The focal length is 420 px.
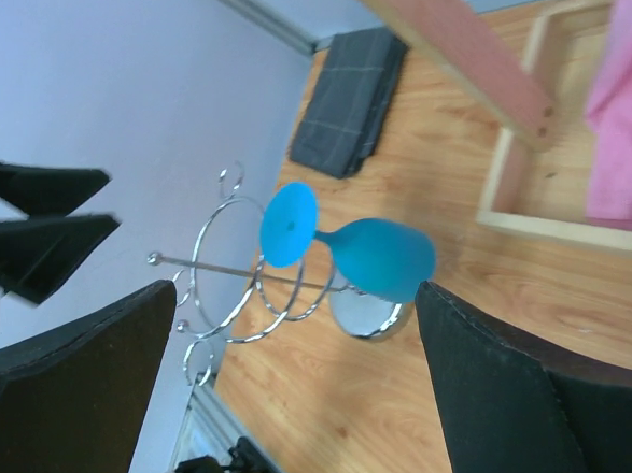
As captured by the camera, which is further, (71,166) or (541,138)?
(71,166)

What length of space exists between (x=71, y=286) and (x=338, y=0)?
0.66 metres

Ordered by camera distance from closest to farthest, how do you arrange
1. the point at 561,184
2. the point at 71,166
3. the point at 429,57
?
the point at 429,57 → the point at 561,184 → the point at 71,166

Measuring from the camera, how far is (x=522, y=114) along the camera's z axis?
396 mm

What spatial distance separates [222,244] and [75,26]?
444mm

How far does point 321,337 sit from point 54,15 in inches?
24.70

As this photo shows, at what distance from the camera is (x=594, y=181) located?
1.258 ft

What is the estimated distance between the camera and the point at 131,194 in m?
0.73

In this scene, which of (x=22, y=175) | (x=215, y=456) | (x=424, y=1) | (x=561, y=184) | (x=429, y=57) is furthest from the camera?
(x=215, y=456)

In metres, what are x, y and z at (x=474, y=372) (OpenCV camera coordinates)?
(0.037, 0.032, 0.099)

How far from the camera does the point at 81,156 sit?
675 mm

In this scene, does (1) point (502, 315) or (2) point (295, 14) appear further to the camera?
(2) point (295, 14)

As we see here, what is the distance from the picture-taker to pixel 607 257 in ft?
1.25

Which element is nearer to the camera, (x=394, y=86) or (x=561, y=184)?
(x=561, y=184)

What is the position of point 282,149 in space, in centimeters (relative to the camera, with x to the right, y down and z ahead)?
(-7.1, -18.5, 89.7)

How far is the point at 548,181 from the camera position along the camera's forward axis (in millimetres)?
432

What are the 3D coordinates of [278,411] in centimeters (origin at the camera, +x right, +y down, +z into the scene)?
(-6.1, 28.3, 67.5)

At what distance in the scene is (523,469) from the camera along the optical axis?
76 millimetres

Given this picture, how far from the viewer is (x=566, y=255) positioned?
16.10 inches

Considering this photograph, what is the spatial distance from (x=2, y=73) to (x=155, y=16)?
24.9 centimetres

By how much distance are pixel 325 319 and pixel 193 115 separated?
1.459ft

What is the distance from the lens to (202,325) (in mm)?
869

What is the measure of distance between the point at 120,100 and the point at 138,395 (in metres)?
0.69
